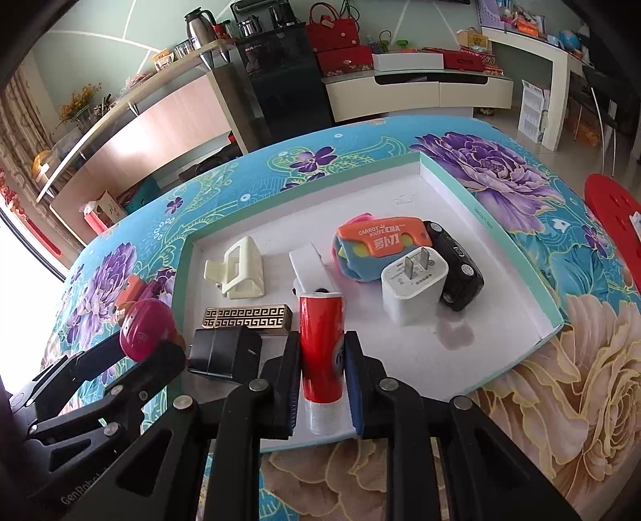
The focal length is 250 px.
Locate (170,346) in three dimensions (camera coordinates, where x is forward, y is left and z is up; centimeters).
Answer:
(11.0, 8.0, -3.8)

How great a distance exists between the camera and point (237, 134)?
84.1 centimetres

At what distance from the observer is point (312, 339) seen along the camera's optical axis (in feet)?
0.345

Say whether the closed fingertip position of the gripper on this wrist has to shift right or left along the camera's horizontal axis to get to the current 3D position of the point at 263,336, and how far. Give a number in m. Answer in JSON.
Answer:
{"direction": "left", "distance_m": 0.046}

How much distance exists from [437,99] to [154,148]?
5.664ft

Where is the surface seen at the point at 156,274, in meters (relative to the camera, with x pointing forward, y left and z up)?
(0.284, 0.224, 0.001)

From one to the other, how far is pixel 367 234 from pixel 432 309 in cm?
7.4

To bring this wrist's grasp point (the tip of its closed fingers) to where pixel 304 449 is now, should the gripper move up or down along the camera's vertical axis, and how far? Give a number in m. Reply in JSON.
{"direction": "down", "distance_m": 0.080}

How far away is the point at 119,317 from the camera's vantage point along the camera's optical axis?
0.354 feet

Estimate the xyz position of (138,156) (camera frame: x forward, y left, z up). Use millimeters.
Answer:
(1116, 1163, 764)

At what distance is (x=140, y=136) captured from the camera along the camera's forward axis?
101.5 cm

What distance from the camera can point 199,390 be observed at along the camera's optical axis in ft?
0.577

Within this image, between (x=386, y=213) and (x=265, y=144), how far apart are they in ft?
4.485

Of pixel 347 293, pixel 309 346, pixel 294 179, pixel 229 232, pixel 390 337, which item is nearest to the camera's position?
pixel 309 346

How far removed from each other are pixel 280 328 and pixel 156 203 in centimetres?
41.4

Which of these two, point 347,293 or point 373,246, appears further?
point 347,293

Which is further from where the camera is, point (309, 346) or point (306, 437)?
point (306, 437)

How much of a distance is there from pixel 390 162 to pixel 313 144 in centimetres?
15.4

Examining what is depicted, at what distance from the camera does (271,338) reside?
7.40 inches

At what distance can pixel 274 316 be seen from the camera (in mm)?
181

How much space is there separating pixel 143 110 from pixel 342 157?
60.34 inches

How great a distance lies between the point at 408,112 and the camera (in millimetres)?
1128

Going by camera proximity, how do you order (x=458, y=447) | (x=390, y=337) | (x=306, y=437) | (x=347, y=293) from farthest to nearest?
(x=347, y=293) > (x=390, y=337) > (x=306, y=437) > (x=458, y=447)

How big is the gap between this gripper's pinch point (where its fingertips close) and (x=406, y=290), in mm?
58

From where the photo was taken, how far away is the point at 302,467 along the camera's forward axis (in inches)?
5.04

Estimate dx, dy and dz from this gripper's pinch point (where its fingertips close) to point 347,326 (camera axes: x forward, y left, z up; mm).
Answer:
(50, -20, -1)

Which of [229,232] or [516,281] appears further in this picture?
[229,232]
